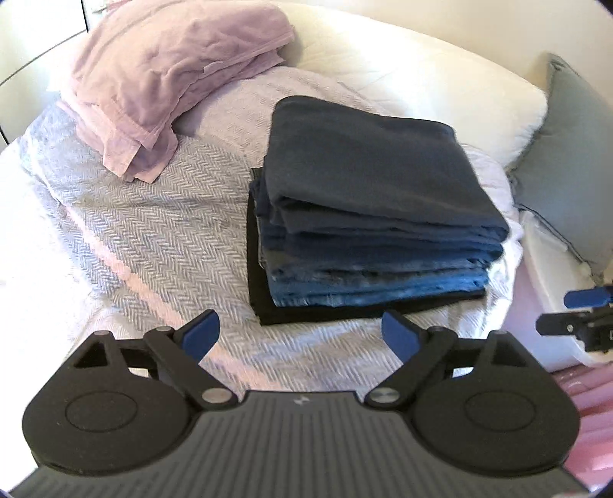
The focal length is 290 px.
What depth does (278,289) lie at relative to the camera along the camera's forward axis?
13.13 inches

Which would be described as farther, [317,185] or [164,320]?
[164,320]

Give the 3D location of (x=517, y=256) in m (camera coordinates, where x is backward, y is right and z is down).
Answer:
(-0.417, 0.384, 0.005)

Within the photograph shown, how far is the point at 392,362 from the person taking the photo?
32.3 cm

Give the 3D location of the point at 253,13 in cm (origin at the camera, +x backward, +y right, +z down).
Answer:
(-41.2, -10.5, -47.8)

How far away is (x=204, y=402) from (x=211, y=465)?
0.020 m

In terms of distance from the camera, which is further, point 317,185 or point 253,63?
point 253,63

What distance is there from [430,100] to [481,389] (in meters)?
0.579

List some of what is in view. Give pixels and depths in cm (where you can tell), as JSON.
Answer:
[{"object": "herringbone bedspread", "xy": [153, 238], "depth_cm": 40.5}, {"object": "cream pillow", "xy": [422, 77], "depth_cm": 46.1}, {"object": "crumpled lilac garment", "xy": [169, 73], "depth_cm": 37.1}, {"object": "grey cushion", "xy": [571, 184]}]

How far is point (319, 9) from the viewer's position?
477mm

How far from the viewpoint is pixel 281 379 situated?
1.059ft

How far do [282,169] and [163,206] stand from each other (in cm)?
27.4

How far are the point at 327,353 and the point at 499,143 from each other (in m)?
0.527

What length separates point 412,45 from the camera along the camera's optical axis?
1.459 feet

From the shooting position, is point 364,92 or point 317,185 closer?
point 317,185

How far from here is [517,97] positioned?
0.401 m

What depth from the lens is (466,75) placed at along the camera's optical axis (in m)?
0.428

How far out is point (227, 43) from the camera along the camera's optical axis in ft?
1.335
